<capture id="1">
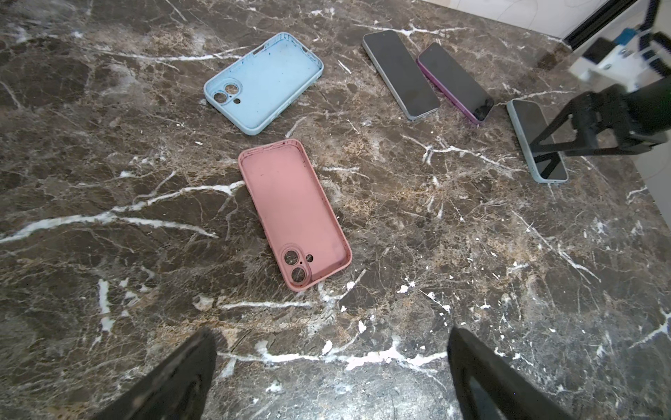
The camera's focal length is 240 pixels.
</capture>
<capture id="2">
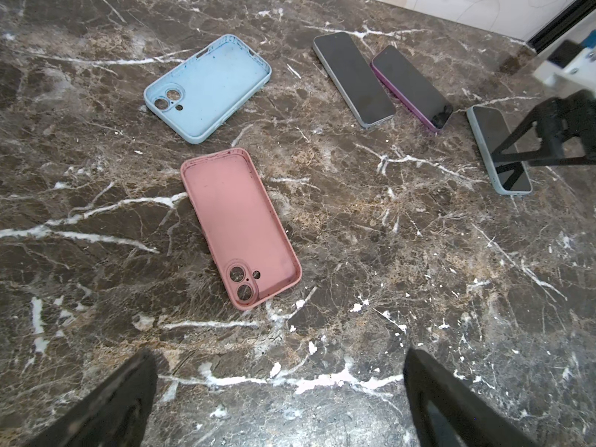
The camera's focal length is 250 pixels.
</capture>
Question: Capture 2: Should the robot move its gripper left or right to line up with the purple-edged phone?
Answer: right

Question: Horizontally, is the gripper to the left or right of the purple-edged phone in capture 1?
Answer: left

